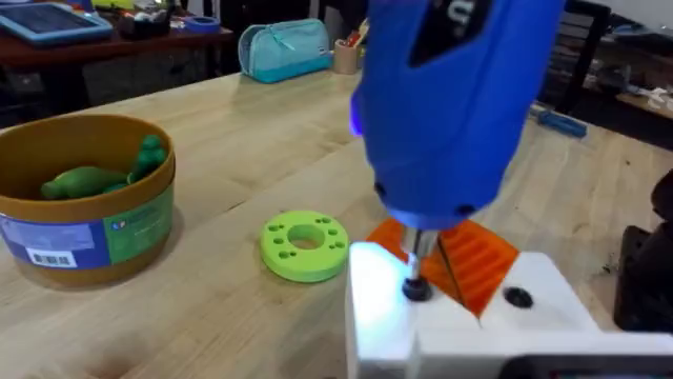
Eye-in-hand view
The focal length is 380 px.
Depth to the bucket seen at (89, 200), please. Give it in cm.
25.7 centimetres from the camera.
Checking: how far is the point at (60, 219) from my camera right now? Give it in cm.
About 25.7 centimetres.
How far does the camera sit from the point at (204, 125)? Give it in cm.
Around 54.4 centimetres.
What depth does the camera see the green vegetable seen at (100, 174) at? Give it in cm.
It's about 32.7 centimetres away.
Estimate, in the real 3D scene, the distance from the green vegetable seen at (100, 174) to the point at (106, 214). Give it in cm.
Around 7.5 centimetres, point to point.
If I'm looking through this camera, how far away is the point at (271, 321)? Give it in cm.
I'd estimate 31.2 centimetres.
